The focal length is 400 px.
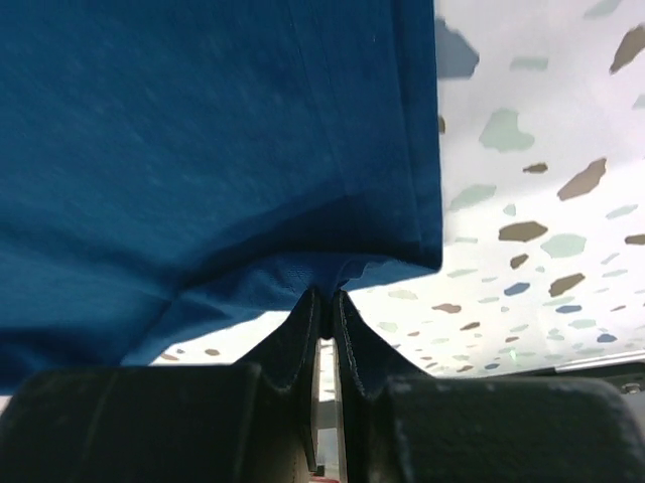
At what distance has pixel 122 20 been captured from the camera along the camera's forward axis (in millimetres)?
98

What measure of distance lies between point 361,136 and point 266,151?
3.2 cm

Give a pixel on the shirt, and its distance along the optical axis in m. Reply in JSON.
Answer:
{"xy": [202, 152], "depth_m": 0.134}

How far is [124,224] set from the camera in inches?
6.39

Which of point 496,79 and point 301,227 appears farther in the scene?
point 301,227

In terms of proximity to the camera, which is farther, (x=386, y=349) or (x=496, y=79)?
(x=496, y=79)

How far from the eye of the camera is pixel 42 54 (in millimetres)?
105

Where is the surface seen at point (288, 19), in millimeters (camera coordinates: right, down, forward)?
(-10, -57, 98)

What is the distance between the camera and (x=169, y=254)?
179 millimetres

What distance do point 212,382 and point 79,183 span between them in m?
0.143

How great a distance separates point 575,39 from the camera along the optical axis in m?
0.105

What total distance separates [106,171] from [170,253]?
49 millimetres

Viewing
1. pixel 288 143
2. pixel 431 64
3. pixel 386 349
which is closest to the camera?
pixel 386 349

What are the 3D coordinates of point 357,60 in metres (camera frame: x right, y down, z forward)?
(0.007, -0.051, 0.108)

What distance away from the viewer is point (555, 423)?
0.100ft

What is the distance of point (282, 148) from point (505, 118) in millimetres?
73

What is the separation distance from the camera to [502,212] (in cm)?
16.6

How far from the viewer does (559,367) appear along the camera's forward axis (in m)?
0.344
